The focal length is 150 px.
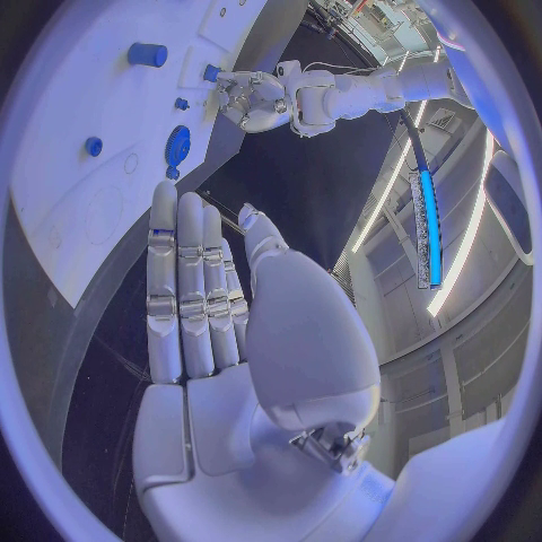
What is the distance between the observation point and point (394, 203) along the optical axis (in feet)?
8.344

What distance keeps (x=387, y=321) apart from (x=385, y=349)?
0.503 m

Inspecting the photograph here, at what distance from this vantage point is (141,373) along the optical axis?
48.4 centimetres

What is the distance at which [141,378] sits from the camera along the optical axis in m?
0.474

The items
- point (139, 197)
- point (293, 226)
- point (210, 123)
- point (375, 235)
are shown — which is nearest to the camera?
point (139, 197)

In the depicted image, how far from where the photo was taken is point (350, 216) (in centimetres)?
122.5

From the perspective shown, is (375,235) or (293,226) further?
(375,235)

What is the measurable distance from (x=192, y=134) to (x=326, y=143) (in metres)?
1.064

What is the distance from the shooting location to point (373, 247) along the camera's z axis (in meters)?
2.721

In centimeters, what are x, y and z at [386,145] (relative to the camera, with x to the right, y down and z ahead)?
(108.1, -89.8, 92.1)

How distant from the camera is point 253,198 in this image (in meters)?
1.101

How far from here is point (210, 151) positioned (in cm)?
38.6

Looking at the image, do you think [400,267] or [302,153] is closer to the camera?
[302,153]

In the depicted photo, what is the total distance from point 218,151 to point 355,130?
1112 millimetres

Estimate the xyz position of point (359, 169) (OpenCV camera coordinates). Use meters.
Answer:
(0.793, -0.681, 1.034)

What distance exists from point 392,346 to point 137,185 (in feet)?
10.349

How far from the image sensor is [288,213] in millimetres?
1185

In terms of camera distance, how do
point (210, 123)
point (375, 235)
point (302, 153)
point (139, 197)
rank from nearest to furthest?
point (139, 197) < point (210, 123) < point (302, 153) < point (375, 235)

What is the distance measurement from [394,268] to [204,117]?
3189 mm

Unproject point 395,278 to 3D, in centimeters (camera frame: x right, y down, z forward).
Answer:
(235.1, 11.5, 215.2)

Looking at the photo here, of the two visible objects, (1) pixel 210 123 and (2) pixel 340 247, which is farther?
(2) pixel 340 247

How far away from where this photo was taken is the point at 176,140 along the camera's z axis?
189 millimetres

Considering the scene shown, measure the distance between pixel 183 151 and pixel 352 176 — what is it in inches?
51.20
